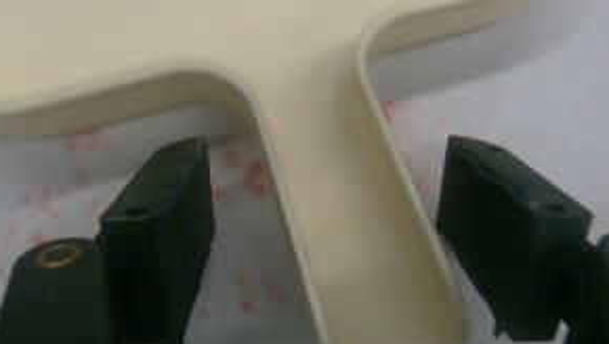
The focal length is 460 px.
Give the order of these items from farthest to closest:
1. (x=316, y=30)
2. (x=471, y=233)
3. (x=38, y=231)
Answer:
1. (x=316, y=30)
2. (x=38, y=231)
3. (x=471, y=233)

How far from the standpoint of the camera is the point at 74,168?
108 millimetres

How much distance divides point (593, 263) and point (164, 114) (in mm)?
95

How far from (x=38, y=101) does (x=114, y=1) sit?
0.130 ft

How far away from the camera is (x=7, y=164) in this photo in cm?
10.8

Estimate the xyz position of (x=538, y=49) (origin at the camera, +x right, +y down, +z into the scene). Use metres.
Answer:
(0.062, -0.033, 0.124)

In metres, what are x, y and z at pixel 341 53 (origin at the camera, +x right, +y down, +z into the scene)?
(0.010, -0.031, 0.121)

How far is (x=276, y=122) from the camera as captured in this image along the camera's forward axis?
4.49 inches

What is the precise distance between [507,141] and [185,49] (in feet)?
0.279

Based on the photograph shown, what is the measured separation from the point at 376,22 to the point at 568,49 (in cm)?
5.5

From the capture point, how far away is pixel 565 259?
67 mm

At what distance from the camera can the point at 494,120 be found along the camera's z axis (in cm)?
11.6

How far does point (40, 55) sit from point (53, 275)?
8.1 centimetres

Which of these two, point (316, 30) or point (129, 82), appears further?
point (316, 30)

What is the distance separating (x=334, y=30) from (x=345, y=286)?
0.067 metres

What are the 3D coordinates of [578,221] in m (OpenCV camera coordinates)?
(0.040, 0.007, 0.066)

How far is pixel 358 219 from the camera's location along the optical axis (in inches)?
4.09

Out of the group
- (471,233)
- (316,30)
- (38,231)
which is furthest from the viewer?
(316,30)

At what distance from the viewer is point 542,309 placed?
0.069 m

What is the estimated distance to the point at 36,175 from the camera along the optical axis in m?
0.107

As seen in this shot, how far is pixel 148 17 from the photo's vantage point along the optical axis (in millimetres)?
123

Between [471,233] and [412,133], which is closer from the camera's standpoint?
[471,233]
